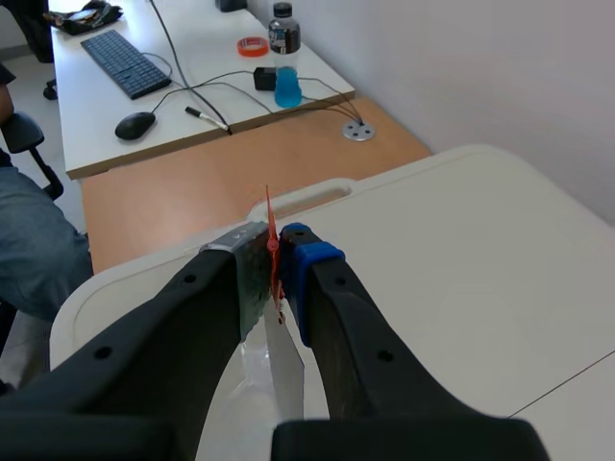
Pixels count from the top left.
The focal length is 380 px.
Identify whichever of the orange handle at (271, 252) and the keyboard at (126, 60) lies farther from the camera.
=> The keyboard
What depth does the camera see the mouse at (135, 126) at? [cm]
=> About 84.9cm
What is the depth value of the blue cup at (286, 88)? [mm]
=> About 919mm
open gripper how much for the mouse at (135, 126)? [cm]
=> About 5.5cm
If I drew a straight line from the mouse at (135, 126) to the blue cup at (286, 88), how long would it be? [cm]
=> About 36.3cm
